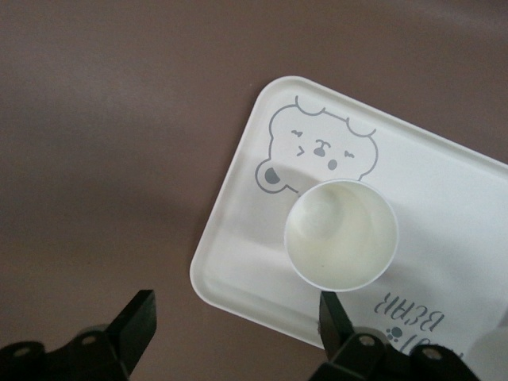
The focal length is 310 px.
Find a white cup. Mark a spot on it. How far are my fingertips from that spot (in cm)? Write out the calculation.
Where the fingertips would meet: at (237, 310), depth: about 16.4 cm
White cup: at (341, 232), depth: about 27.3 cm
Ahead = object depth - fingertip depth = 27.3 - 16.4 = 10.9 cm
Right of the fingertips: about 8.6 cm
Down from the fingertips: about -2.8 cm
Distance = sqrt(ahead^2 + right^2 + down^2) = sqrt(10.9^2 + 8.6^2 + (-2.8)^2) = 14.2 cm
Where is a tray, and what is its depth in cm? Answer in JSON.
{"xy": [309, 135], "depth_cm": 27.5}
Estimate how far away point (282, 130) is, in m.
0.275
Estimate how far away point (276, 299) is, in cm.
29.3
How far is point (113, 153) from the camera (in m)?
0.285
